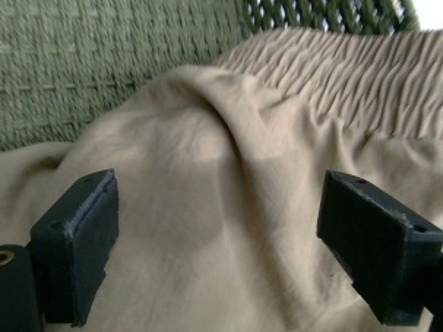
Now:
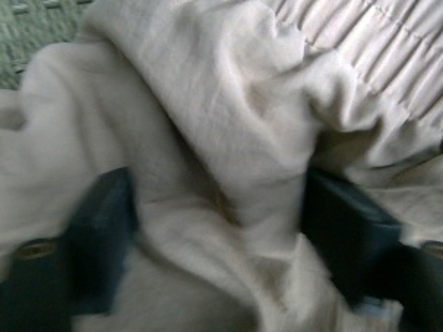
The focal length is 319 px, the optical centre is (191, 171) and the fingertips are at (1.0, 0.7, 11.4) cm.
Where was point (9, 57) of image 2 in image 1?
[59, 114]
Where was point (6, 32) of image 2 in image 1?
[59, 99]
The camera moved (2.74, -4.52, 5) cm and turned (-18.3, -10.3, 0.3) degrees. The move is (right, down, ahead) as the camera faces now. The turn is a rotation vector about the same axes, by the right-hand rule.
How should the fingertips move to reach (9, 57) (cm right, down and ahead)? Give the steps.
Match in image 1: (59, 114)
Lens distortion: small
Without the rotation = (59, 114) rotated by (18.3, 10.3, -0.3) degrees = (111, 6)
Disparity in x = 111 - 9 = 102 px
Pixels from centre = 111 - 191 = -80 px
Depth = (focal length · move right - pixels from centre · move ahead) / disparity = (319 · 2.74 - (-80) · 5) / 102 = (874.06 - (-400)) / 102 = 1274.06 / 102 = 12.5 cm
Right of the camera = (x - centre x) · depth / focal length = (9 - 191) · 12.5 / 319 = -7.1 cm
Down from the camera = (y - centre y) · depth / focal length = (57 - 171) · 12.5 / 319 = -4.5 cm
From the fingertips = (right, down, depth) - fingertips = (-7.1, -4.5, 12.5) - (1.0, 0.7, 11.4) = (-8.1, -5.2, 1.1) cm
Between the fingers? no
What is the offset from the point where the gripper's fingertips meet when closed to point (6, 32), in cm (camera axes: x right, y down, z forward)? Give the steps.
Match in image 1: (59, 99)
Lens distortion: small
Without the rotation = (59, 99) rotated by (18.3, 10.3, -0.3) degrees = (109, -12)
Disparity in x = 109 - 6 = 103 px
Pixels from centre = 109 - 191 = -82 px
Depth = (focal length · move right - pixels from centre · move ahead) / disparity = (319 · 2.74 - (-82) · 5) / 103 = (874.06 - (-410)) / 103 = 1284.06 / 103 = 12.5 cm
Right of the camera = (x - centre x) · depth / focal length = (6 - 191) · 12.5 / 319 = -7.2 cm
Down from the camera = (y - centre y) · depth / focal length = (32 - 171) · 12.5 / 319 = -5.4 cm
From the fingertips = (right, down, depth) - fingertips = (-7.2, -5.4, 12.5) - (1.0, 0.7, 11.4) = (-8.2, -6.1, 1.1) cm
Between the fingers? no
